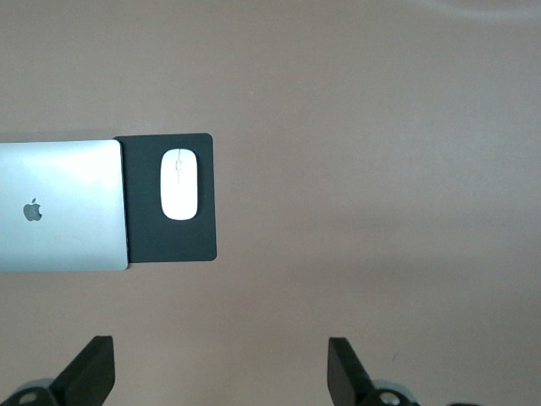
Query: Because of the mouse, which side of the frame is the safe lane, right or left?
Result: right
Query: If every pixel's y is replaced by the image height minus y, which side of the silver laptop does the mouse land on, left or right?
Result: right
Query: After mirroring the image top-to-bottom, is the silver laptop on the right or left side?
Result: left
